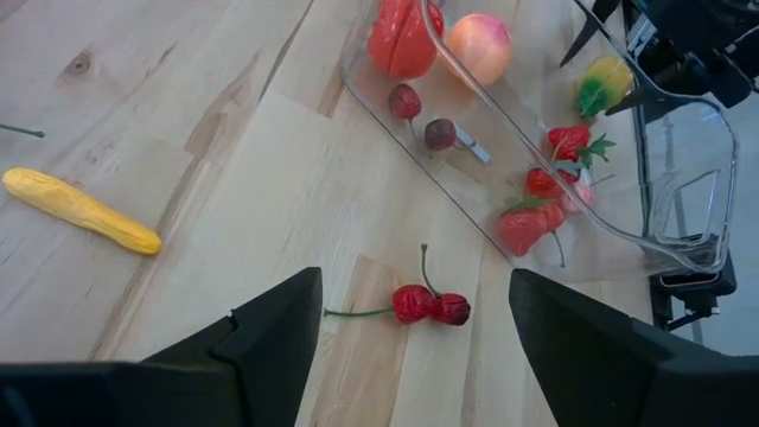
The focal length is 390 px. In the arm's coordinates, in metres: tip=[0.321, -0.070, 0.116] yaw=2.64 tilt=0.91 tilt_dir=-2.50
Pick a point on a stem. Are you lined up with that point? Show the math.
Stem: at (435, 292)
Going straight down, the gripper lands at: (301, 338)
Error right in the picture: about 0.082 m
Error up in the picture: about 0.034 m
Picture right, in the arm's axes = (cos(yaw), sin(yaw)) = (cos(2.64), sin(2.64)) = (-0.877, 0.481)
Picture up, in the arm's axes = (-sin(yaw), cos(yaw)) = (-0.481, -0.877)
Move = error right * picture right + error up * picture up = 0.082 * (-0.877, 0.481) + 0.034 * (-0.481, -0.877) = (-0.088, 0.010) m
Target = tip + move = (0.321, -0.070) + (-0.088, 0.010) = (0.233, -0.060) m
Length of the move = sqrt((-0.088)^2 + 0.010^2) = 0.089 m
Lined up (within 0.02 m)? 0.089 >= 0.02, so no
